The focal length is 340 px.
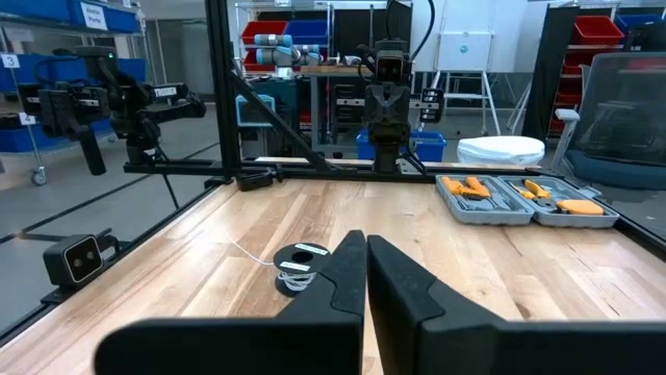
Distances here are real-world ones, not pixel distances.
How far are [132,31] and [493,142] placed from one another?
396.5cm

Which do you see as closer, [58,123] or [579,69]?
[58,123]

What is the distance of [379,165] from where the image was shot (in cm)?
75.5

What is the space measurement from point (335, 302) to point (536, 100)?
468.6 cm

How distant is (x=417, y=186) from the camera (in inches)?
28.29

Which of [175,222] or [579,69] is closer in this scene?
[175,222]

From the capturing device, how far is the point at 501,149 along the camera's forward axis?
164.8 centimetres

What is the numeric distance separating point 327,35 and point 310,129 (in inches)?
67.29

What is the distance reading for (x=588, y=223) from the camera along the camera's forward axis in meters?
0.520

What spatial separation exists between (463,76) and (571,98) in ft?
4.312

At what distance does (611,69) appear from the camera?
2009 mm

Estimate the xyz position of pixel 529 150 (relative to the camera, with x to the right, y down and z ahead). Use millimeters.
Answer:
(959, -192, 1653)

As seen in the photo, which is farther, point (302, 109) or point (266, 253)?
point (302, 109)

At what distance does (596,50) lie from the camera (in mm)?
3675

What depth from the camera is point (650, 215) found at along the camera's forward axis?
2.202 m

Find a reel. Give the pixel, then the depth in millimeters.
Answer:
(300,264), 378 millimeters

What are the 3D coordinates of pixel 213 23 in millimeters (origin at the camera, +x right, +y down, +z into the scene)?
(-245, -336, 678)

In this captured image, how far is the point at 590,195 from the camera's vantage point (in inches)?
23.51
